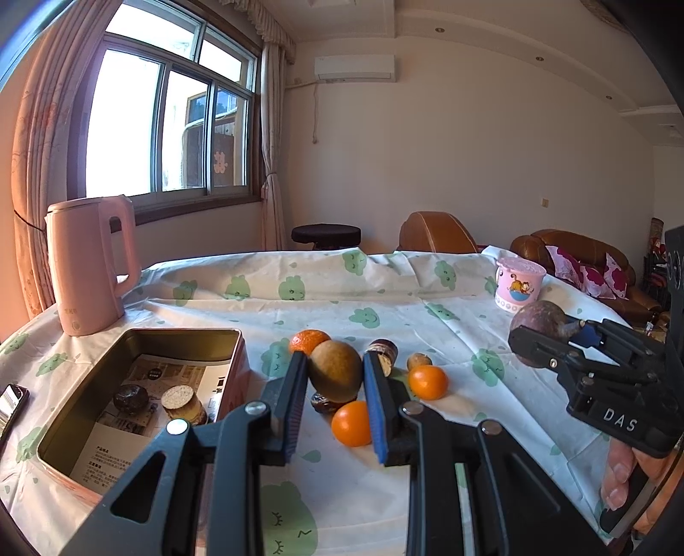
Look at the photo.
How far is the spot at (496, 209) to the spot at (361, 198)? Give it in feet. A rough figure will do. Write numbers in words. Five feet.
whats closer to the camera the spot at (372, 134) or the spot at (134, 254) The spot at (134, 254).
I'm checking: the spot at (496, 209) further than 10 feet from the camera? No.
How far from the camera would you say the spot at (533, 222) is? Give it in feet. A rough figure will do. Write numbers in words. Seven feet.
